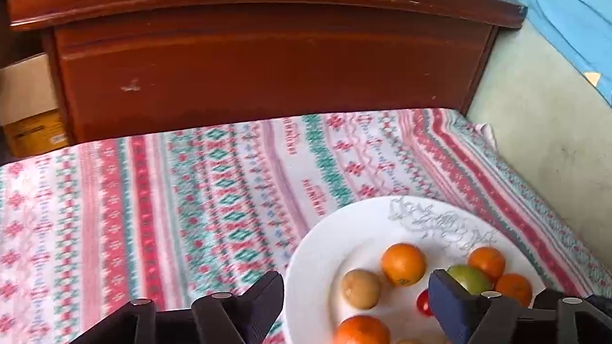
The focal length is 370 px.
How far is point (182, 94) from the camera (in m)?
0.284
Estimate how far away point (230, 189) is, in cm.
28.8
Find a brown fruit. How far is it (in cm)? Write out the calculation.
Pixel: (361, 287)
Opposite edges: (340, 282), (380, 296)
Size in pixels = √((380 − 340)² + (296 − 282)²) = 42 px
Actual size ≈ 2.7 cm
Distance from the camera = focal length × actual size / size in pixels = 370 × 2.7 / 42 = 23.8 cm
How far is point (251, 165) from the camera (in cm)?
31.4
